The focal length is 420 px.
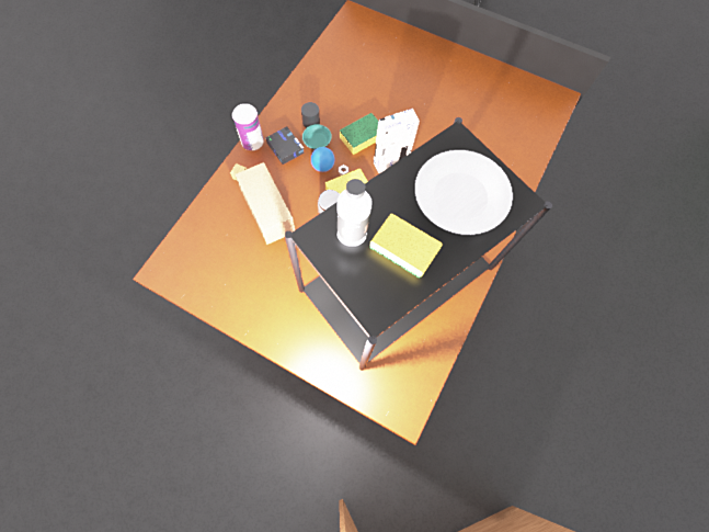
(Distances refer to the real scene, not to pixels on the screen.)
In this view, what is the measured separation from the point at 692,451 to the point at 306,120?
5.877 ft

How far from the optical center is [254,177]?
3.658 ft

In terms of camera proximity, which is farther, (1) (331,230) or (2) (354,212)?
(1) (331,230)

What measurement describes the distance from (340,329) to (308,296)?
0.387 ft

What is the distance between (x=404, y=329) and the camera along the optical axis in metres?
1.05

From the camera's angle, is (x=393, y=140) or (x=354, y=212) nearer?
(x=354, y=212)

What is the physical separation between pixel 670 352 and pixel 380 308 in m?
1.56

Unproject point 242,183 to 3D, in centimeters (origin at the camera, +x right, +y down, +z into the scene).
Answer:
(-29.5, -21.4, 110.6)

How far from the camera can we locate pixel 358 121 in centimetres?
125.3

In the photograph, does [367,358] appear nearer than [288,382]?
Yes

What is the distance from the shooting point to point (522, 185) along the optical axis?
33.35 inches

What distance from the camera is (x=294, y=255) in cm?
86.1

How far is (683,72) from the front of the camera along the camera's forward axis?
2.26 meters

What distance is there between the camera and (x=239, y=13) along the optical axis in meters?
2.32

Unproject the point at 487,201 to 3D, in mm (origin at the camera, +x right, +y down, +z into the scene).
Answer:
(252, -122, 827)

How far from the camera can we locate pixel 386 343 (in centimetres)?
103.7

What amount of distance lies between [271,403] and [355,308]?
39.29 inches
